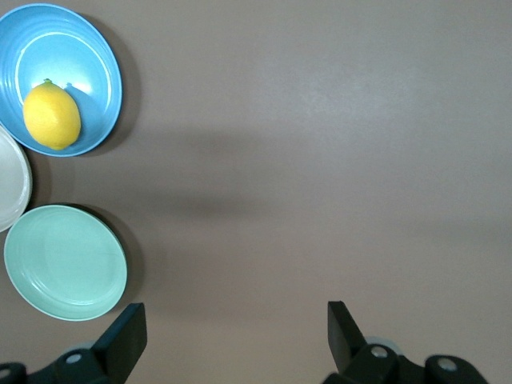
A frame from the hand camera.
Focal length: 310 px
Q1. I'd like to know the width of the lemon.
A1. ~2.7 inches

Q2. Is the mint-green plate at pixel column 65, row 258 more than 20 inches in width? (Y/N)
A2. N

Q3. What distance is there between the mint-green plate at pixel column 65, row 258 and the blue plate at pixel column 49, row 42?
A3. ~12.8 inches

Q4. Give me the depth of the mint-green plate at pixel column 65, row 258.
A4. ~19.8 inches

